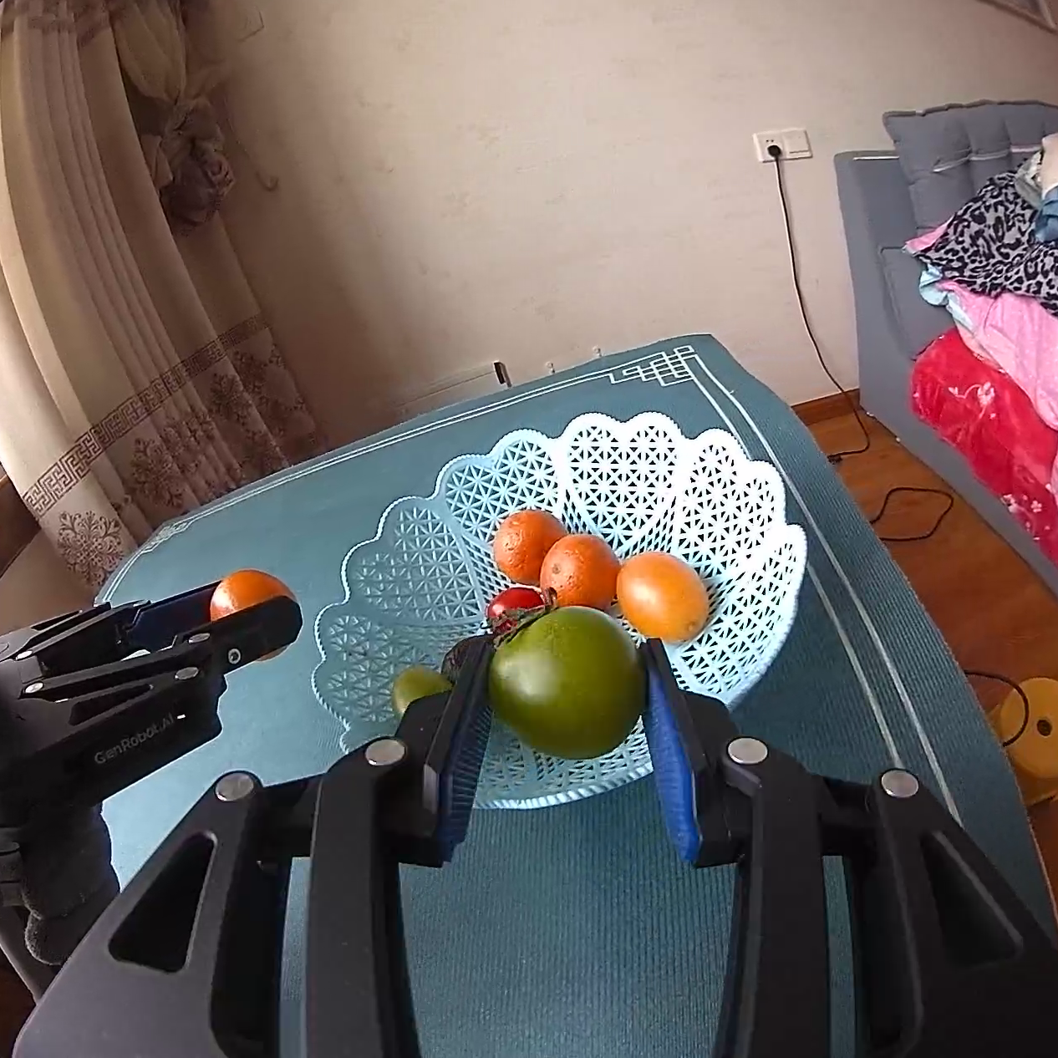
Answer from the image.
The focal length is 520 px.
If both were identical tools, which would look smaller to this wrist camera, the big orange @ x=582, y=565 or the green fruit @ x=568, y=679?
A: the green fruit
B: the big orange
B
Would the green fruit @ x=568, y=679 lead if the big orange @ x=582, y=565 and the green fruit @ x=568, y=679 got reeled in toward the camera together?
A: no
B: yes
B
